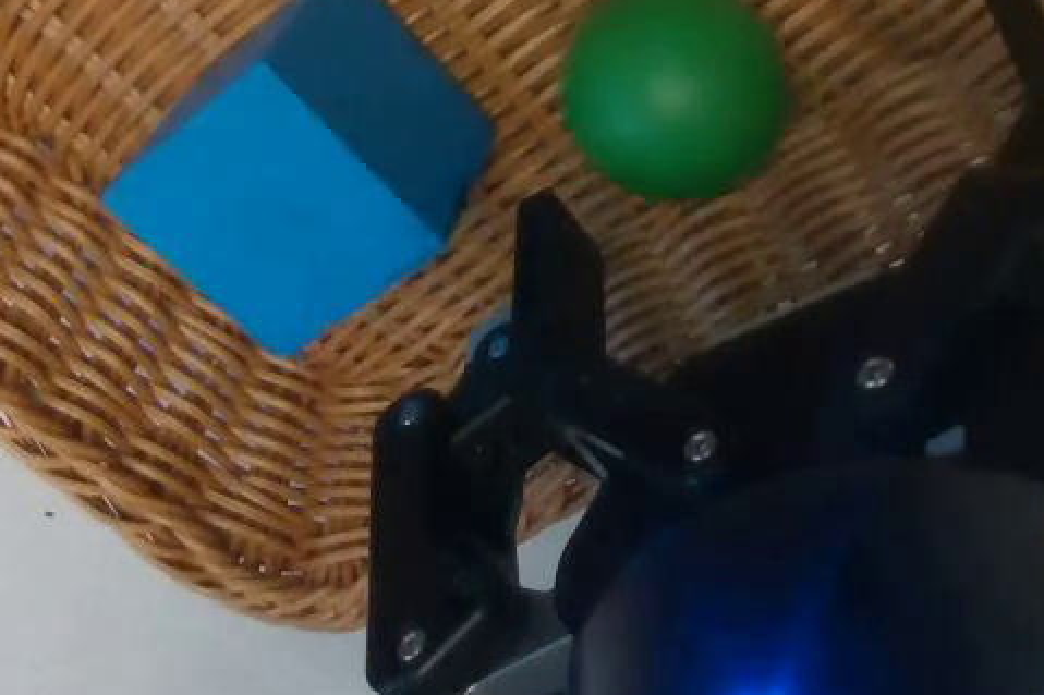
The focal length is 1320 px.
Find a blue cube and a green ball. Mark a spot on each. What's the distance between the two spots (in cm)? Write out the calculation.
Blue cube: pixel (317, 164), depth ≈ 24.6 cm
Green ball: pixel (676, 103), depth ≈ 24.9 cm
Offset in the image plane ≈ 6.8 cm
Depth offset = 24.9 - 24.6 = 0.3 cm
Total distance = √(offset in the image plane² + depth offset²) = √(6.8² + 0.3²) = 6.8 cm
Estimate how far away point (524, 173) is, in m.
0.304
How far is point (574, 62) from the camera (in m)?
0.262
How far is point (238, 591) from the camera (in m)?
0.317
